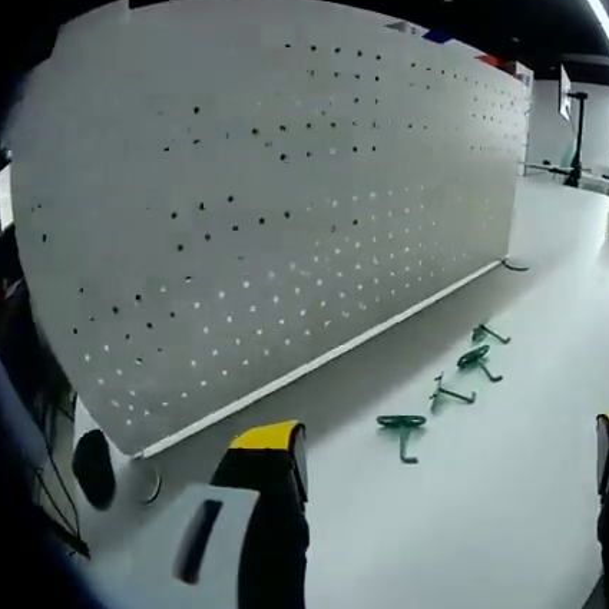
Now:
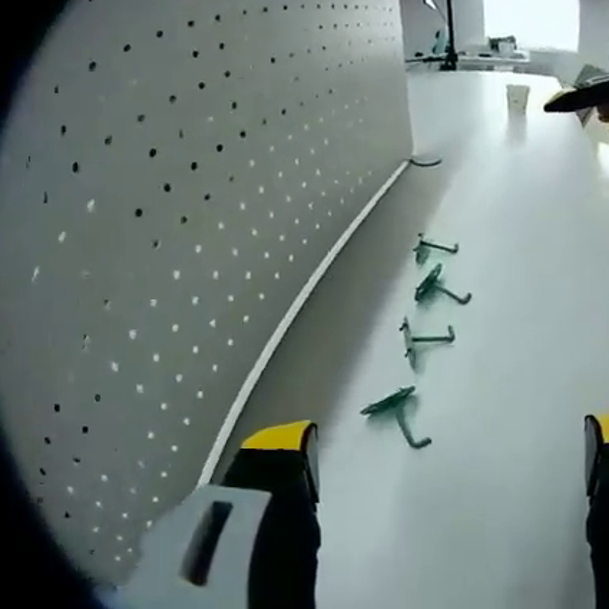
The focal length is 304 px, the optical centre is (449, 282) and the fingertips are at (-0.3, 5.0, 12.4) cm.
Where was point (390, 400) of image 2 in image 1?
[402, 421]
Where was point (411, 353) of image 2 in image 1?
[435, 398]
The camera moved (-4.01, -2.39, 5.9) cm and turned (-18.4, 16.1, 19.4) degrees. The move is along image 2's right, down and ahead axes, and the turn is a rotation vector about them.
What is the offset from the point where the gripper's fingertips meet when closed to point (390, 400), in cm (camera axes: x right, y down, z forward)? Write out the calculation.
In image 1: (402, 421)
Lens distortion: too large to triangulate
Depth ~ 20.4 cm
Right of the camera ~ -4.2 cm
Down from the camera ~ 8.5 cm
Offset = (right, down, depth) - fingertips = (-4.2, 8.5, 20.4) - (-0.3, 5.0, 12.4) = (-3.9, 3.5, 8.0) cm
Would closing now pinch that exact spot? no
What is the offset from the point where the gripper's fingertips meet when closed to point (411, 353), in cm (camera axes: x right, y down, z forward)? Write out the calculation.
In image 1: (435, 398)
Lens distortion: too large to triangulate
Depth ~ 23.3 cm
Right of the camera ~ -2.9 cm
Down from the camera ~ 5.6 cm
Offset = (right, down, depth) - fingertips = (-2.9, 5.6, 23.3) - (-0.3, 5.0, 12.4) = (-2.6, 0.6, 10.9) cm
Would closing now pinch that exact spot? no
